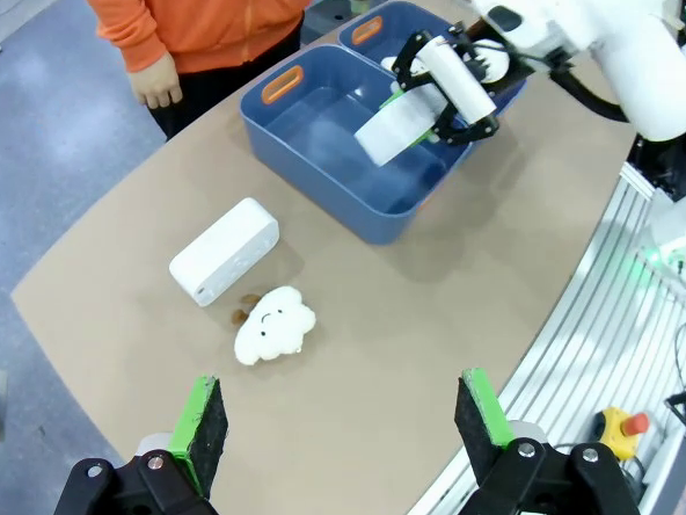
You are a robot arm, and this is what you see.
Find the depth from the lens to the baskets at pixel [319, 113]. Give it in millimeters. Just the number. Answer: 635
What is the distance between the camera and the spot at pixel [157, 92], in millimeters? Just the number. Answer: 665
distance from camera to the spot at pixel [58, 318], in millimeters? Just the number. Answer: 480
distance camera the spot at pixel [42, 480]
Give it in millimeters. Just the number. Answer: 1077
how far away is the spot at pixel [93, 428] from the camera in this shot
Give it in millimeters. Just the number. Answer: 1187
